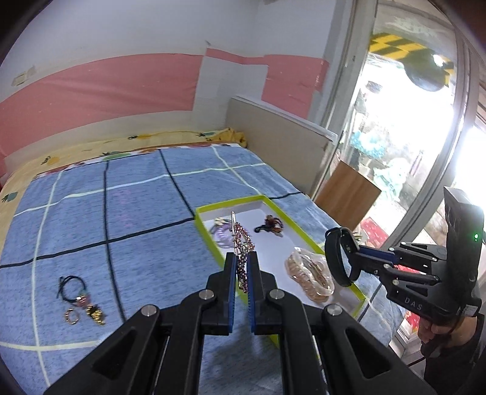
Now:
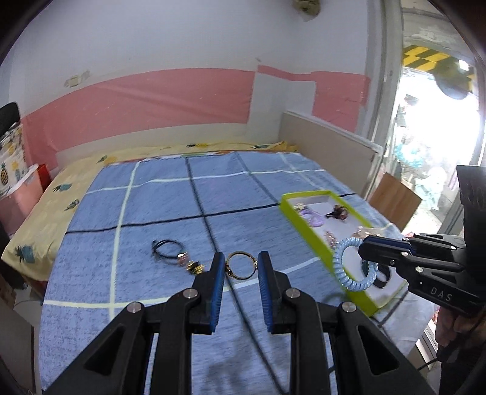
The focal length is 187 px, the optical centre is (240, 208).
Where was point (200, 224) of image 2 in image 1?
[103, 253]
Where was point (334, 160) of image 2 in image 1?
[283, 148]
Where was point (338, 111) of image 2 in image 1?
[290, 95]
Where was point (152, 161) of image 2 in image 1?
[75, 168]
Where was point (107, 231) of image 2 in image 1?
[26, 265]
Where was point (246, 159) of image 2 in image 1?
[171, 157]
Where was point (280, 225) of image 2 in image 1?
[192, 249]
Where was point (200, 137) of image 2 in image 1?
[142, 128]
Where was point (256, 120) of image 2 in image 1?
[202, 106]
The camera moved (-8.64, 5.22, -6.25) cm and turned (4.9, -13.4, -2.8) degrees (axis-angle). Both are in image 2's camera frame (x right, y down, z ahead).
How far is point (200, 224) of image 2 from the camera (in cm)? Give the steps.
Match in image 1: (103, 253)
Lens distortion: too large to triangulate
Depth: about 32.0 cm
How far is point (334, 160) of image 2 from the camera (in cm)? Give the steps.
Match in image 1: (283, 148)
Lens distortion: too large to triangulate
Depth: about 101.4 cm
